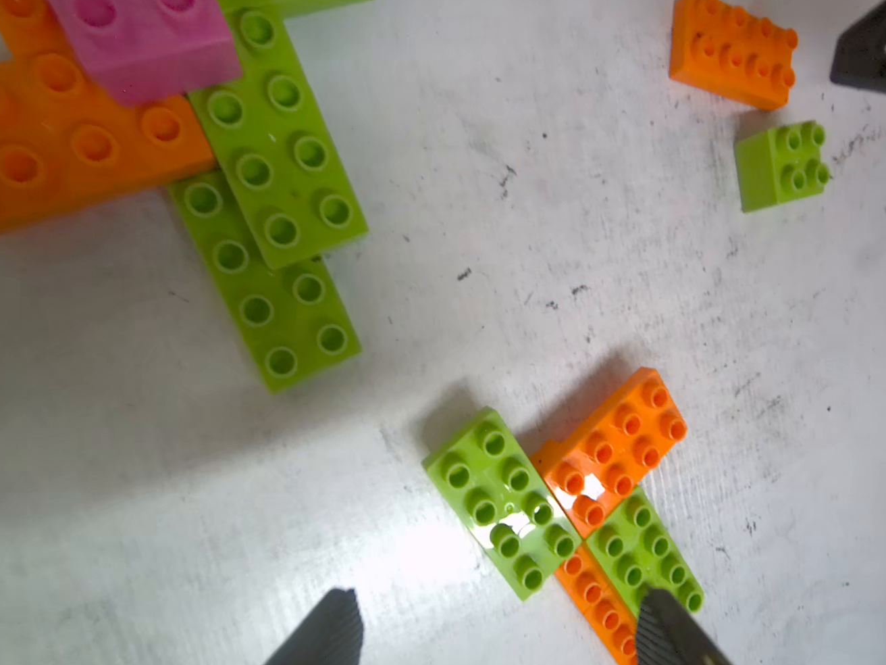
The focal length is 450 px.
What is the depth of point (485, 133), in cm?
17.1
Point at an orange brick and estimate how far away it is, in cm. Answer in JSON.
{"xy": [729, 57], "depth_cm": 19.5}
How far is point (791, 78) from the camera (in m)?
0.212
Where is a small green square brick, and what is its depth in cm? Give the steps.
Pixel: (482, 471)
Endpoints: (456, 434), (555, 570)
Span in pixels = √((555 - 456)² + (570 - 434)²) = 168 px
Actual span ≈ 6.4 cm
Distance = focal length × actual span / span in pixels = 450 × 6.4 / 168 = 17.1 cm
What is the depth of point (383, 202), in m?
0.160
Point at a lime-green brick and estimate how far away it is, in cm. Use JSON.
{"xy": [283, 305], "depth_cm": 14.0}
